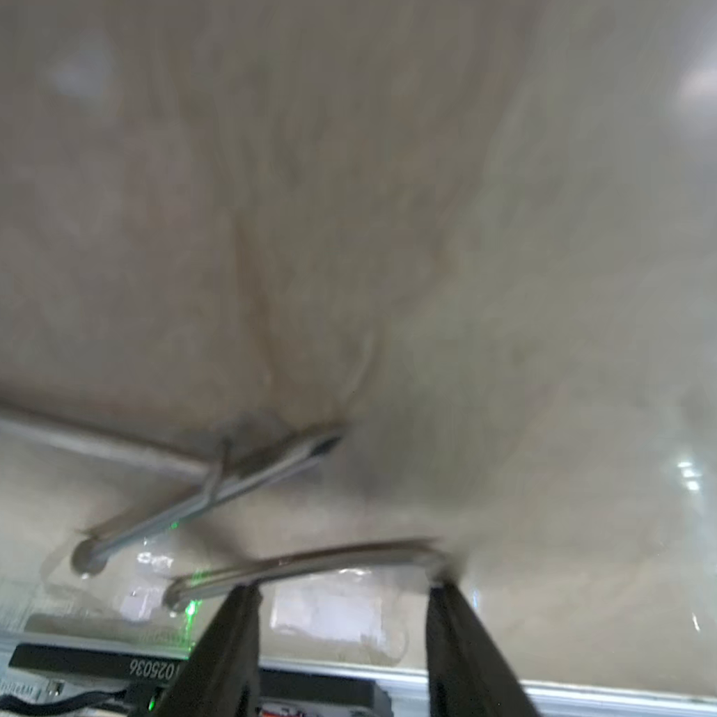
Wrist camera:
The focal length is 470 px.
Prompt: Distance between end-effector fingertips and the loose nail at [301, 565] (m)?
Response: 0.018 m.

